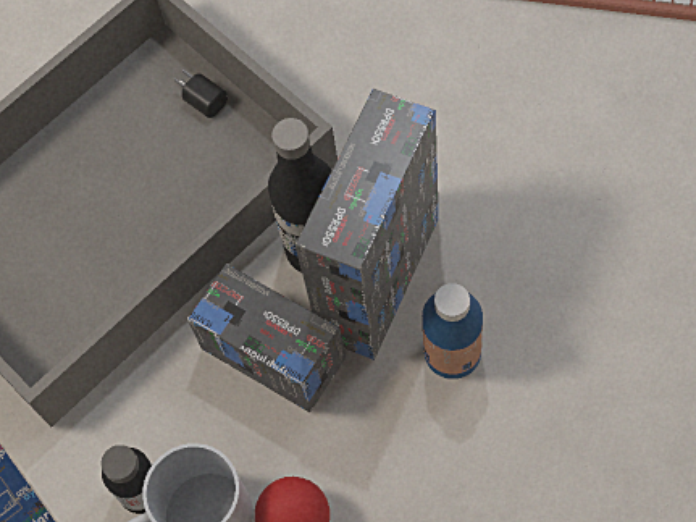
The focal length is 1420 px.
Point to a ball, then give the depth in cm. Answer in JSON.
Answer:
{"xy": [291, 514], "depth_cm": 121.7}

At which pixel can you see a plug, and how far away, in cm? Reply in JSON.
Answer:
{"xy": [202, 94], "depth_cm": 143.0}

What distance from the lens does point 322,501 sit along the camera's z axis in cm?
123.5

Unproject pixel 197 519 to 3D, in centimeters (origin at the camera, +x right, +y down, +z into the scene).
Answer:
(-13.5, 23.3, 128.4)

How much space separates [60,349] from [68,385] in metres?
0.069

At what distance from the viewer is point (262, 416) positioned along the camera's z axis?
1.323 metres

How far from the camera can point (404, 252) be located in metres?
1.287

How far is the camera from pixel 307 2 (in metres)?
1.502

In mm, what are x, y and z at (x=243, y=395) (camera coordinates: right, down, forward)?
(-98, 125, 1332)

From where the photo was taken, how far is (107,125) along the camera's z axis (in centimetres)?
145.5

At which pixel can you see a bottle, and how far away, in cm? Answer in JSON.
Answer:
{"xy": [452, 332], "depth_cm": 123.0}

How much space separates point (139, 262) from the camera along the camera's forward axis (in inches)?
54.76

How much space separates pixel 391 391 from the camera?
4.340 feet

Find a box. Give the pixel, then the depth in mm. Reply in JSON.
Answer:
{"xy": [372, 220], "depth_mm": 1154}

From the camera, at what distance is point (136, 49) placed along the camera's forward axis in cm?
149.0
